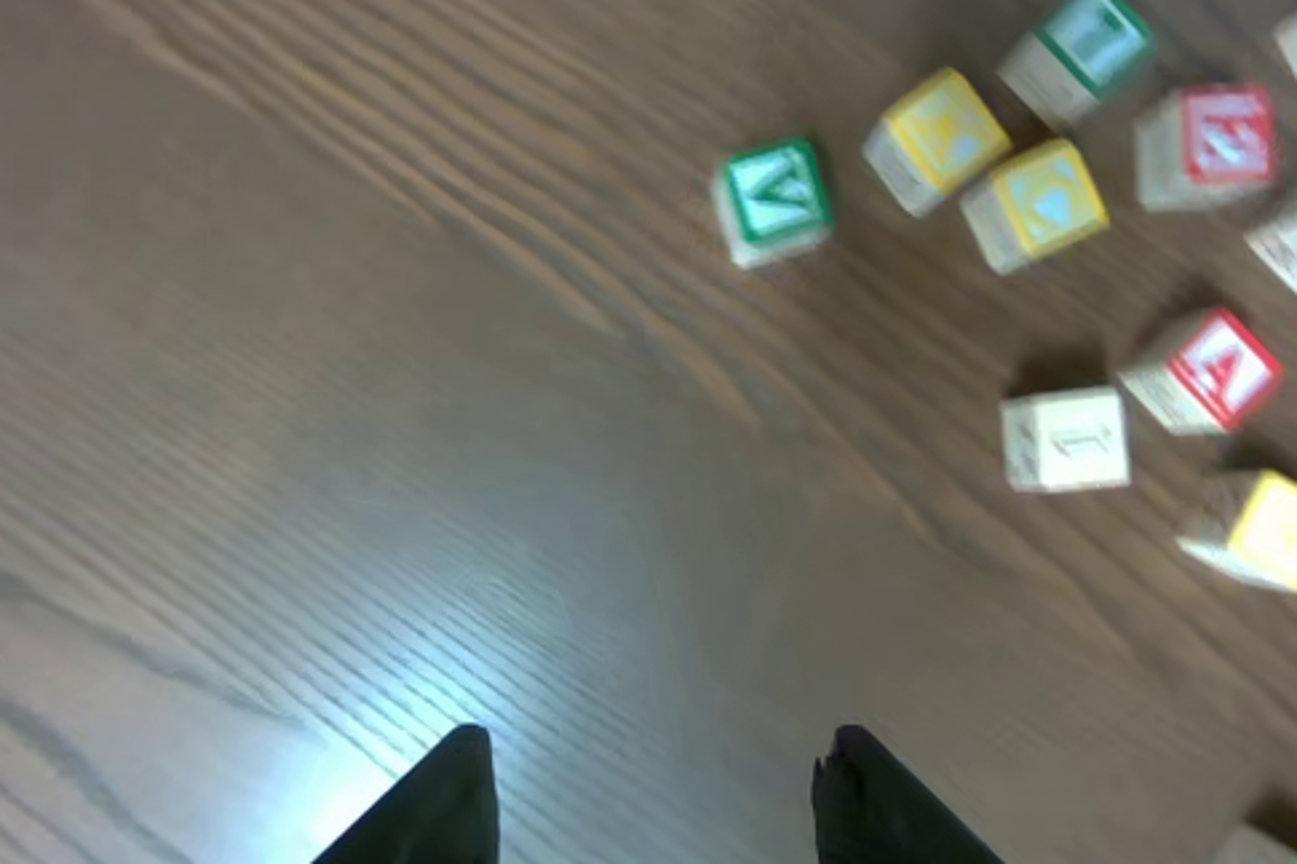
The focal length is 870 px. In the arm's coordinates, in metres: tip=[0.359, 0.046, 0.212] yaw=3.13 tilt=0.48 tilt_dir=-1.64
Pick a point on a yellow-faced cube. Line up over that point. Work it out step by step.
Yellow-faced cube: at (1033, 209)
Going straight down, the gripper lands at: (629, 573)
Offset right in the picture ~ 0.132 m
Offset up in the picture ~ 0.125 m
Picture right, in the arm's axes = (cos(yaw), sin(yaw)) = (cos(3.13), sin(3.13)) = (-1.000, 0.012)
Picture up, in the arm's axes = (-sin(yaw), cos(yaw)) = (-0.012, -1.000)
Move = offset right * picture right + offset up * picture up = 0.132 * (-1.000, 0.012) + 0.125 * (-0.012, -1.000) = (-0.134, -0.123) m
Goal = tip + move = (0.359, 0.046) + (-0.134, -0.123) = (0.225, -0.077) m
Length of the move = sqrt((-0.134)**2 + (-0.123)**2) = 0.182 m
Lined up before the move (within 0.02 m)? 0.182 >= 0.02, so no
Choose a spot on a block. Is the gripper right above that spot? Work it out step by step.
Block: at (939, 137)
Going straight down, the gripper lands at: (629, 573)
Offset right in the picture ~ 0.100 m
Offset up in the picture ~ 0.148 m
Picture right, in the arm's axes = (cos(yaw), sin(yaw)) = (cos(3.13), sin(3.13)) = (-1.000, 0.012)
Picture up, in the arm's axes = (-sin(yaw), cos(yaw)) = (-0.012, -1.000)
Move = offset right * picture right + offset up * picture up = 0.100 * (-1.000, 0.012) + 0.148 * (-0.012, -1.000) = (-0.102, -0.147) m
Goal = tip + move = (0.359, 0.046) + (-0.102, -0.147) = (0.257, -0.101) m
Length of the move = sqrt((-0.102)**2 + (-0.147)**2) = 0.179 m
Lined up (within 0.02 m)? 0.179 >= 0.02, so no
